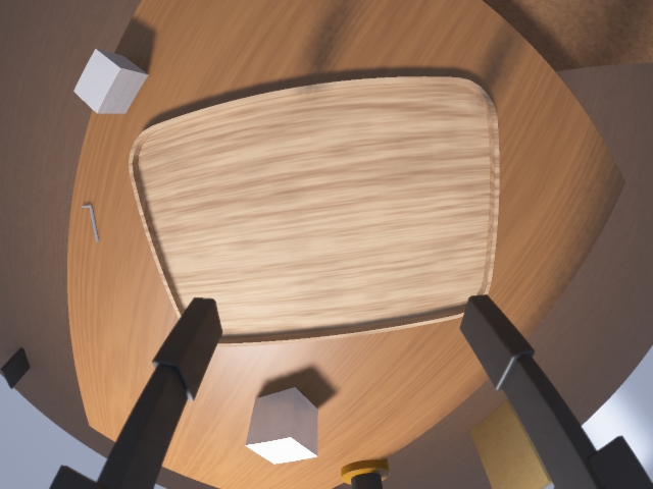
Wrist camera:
### Which is closer to where the photo was taken from, the cube at 109,83 or the block at 284,427?
(A) the cube
(B) the block
A

### Which is closer to the camera if you compare point 389,409 and the tray at 325,207?
(A) point 389,409
(B) the tray at 325,207
B

### Is point 260,389 at less than 130 mm from the camera?
(A) Yes
(B) No
B

### What's the depth to the hex key at 93,220?
(A) 139 mm
(B) 216 mm
(C) 336 mm
(D) 89 mm
B

### How far is point 338,397 from me, looking through this camera?
(A) 711 mm
(B) 1080 mm
(C) 467 mm
(D) 308 mm
D

### What depth would a depth sensor at the camera report for point 389,290?
(A) 247 mm
(B) 162 mm
A

### How far away does point 251,475 sit from the point where this was shot?
(A) 416 mm
(B) 241 mm
(C) 717 mm
(D) 1235 mm
A

